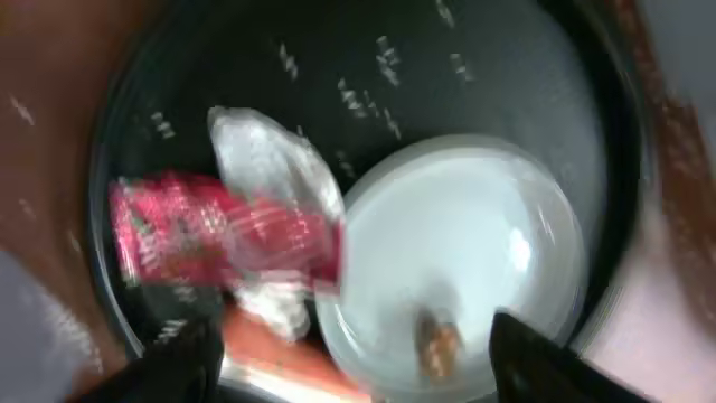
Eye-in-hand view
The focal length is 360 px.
As seen in the photo, from the brown scrap the gripper is off to the left.
For the grey-green plate at (459, 246) versus the brown scrap in the camera frame, the vertical direction is up.
Measured against the white napkin at (269, 151), the brown scrap falls to the right in the image.
For the red wrapper to be centred across the width of the image, it must move to the right.
As viewed by the camera, the gripper fingers sit, relative to the grey-green plate at (459, 246), on the left.
The way the grey-green plate at (459, 246) must go, vertically in the frame, to land at the white napkin at (269, 151) is up.
